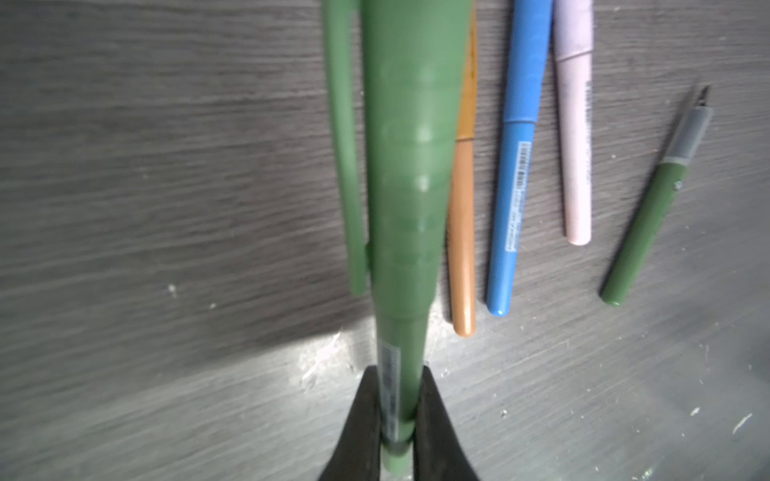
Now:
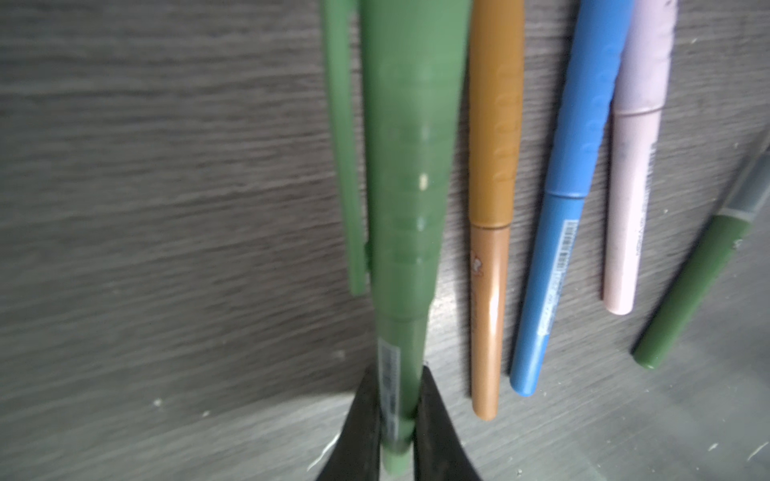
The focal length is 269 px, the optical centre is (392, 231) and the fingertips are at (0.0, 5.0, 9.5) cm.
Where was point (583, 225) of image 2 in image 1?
[540, 160]
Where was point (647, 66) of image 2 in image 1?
[573, 16]
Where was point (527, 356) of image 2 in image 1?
[499, 277]
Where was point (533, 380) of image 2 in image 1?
[506, 299]
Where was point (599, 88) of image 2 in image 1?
[537, 29]
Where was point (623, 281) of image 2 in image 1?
[579, 211]
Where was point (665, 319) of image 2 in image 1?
[625, 259]
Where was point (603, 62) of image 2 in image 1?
[537, 7]
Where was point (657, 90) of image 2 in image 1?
[584, 36]
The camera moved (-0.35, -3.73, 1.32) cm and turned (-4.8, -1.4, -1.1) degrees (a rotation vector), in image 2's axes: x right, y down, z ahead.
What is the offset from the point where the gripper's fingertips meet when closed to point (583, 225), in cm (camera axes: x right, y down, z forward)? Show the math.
In image 1: (540, 160)
Lens distortion: small
With the camera's turn undone = (540, 160) rotated by (4.8, 1.4, 1.1) degrees = (554, 137)
Shift in y = 137 - 225 = -88 px
Pixels from centre = 137 - 231 = -94 px
Depth = (focal length * move down - pixels from centre * move ahead) / shift = (269 * (-3.73) - (-94) * 1.32) / (-88) = (-1003.37 - (-124.08)) / (-88) = -879.29 / (-88) = 10.0 cm
Right of the camera = (x - centre x) * depth / focal length = (583 - 392) * 10.0 / 269 = 7.1 cm
Down from the camera = (y - centre y) * depth / focal length = (225 - 231) * 10.0 / 269 = -0.2 cm
From the fingertips = (right, down, depth) - fingertips = (7.1, -0.2, 10.0) - (0.0, 5.0, 9.5) = (7.1, -5.2, 0.5) cm
Between the fingers? no
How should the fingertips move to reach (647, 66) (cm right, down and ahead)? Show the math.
In image 1: (573, 16)
Lens distortion: small, but non-square pixels can throw off triangulation
Estimated depth ≈ 8.4 cm
Right of the camera ≈ 7.9 cm
Down from the camera ≈ -4.8 cm
From the fingertips = (right, down, depth) - fingertips = (7.9, -4.8, 8.4) - (0.0, 5.0, 9.5) = (7.9, -9.8, -1.1) cm
Between the fingers? no
